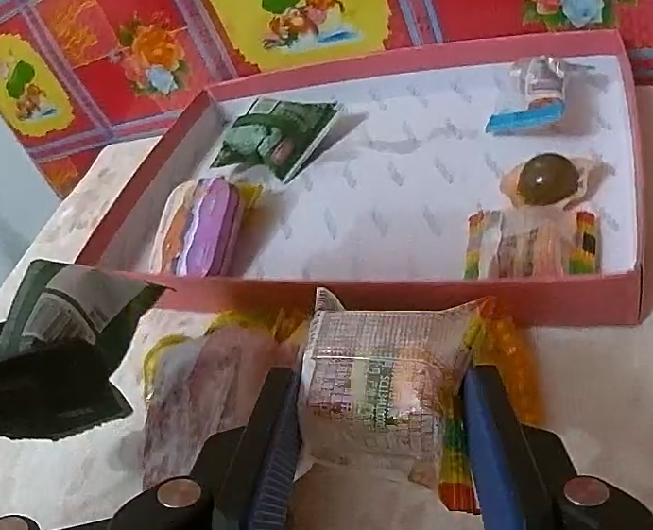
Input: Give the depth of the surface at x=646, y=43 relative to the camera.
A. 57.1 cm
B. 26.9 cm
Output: B. 26.9 cm
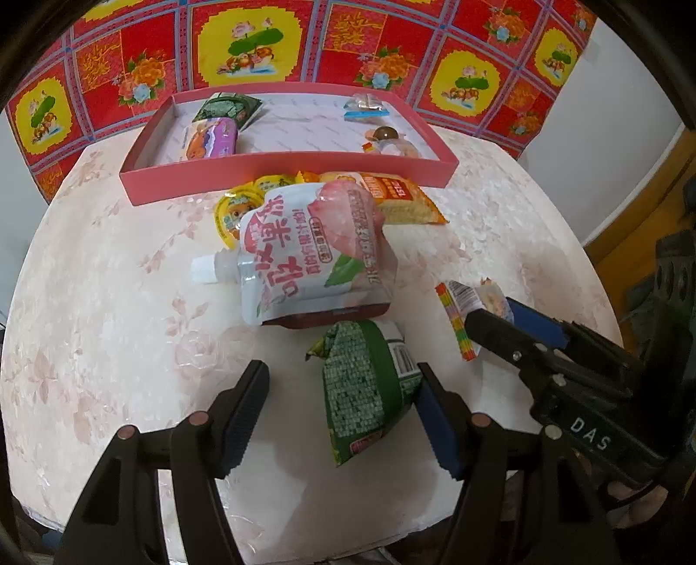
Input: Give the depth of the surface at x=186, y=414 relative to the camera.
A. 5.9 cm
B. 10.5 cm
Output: B. 10.5 cm
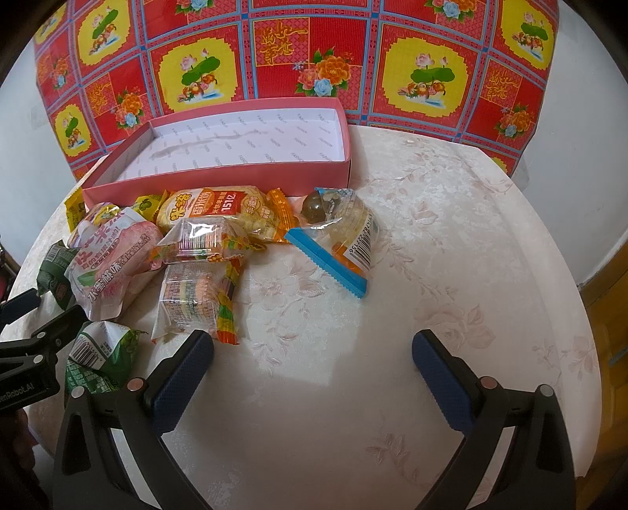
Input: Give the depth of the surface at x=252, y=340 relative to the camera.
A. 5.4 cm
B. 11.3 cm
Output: B. 11.3 cm
